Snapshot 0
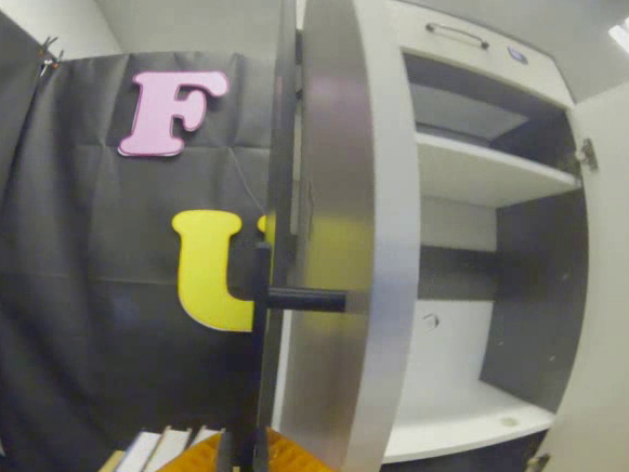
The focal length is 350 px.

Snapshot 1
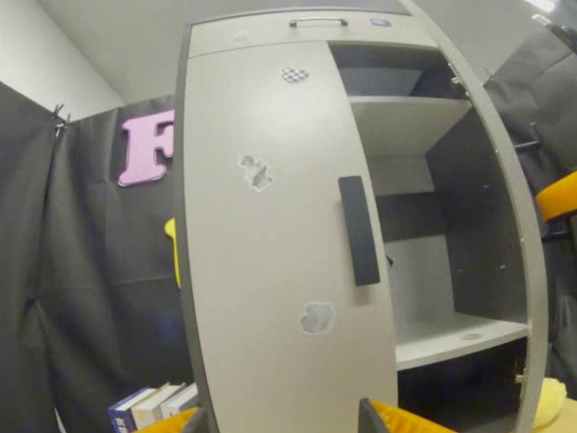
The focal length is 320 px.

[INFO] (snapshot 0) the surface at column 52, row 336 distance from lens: 13.7 inches.
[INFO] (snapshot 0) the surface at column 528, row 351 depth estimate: 12.2 inches.
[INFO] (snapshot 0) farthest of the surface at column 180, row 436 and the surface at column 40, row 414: The surface at column 40, row 414.
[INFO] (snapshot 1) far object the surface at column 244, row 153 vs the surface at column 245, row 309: The surface at column 244, row 153.
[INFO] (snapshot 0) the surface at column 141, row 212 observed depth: 16.6 inches.
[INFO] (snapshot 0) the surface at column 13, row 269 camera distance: 13.2 inches.
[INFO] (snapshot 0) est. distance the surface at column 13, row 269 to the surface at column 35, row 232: 2.7 inches.
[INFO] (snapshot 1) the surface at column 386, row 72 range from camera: 22.4 inches.
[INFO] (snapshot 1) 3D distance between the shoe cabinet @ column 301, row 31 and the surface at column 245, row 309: 22.8 inches.
